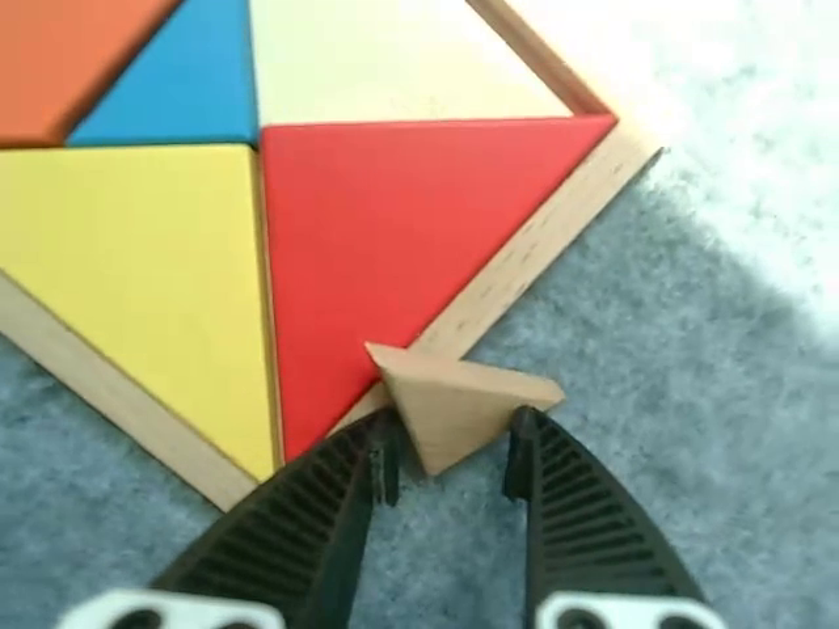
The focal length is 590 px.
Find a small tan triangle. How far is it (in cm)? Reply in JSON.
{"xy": [459, 401], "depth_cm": 11.4}
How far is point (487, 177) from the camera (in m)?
0.12
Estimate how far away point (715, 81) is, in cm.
12.5
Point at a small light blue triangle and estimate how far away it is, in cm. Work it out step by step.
Location: (184, 87)
Edges: (161, 28), (162, 143)
Span in pixels = sqrt((162 - 161)^2 + (143 - 28)^2) = 115 px
Physical span ≈ 2.1 cm
Depth = focal length * physical span / span in pixels = 590 * 2.1 / 115 = 10.8 cm
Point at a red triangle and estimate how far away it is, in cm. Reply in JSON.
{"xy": [393, 222], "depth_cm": 11.8}
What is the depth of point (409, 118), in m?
0.12
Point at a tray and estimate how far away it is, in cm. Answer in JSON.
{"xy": [559, 229], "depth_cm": 12.0}
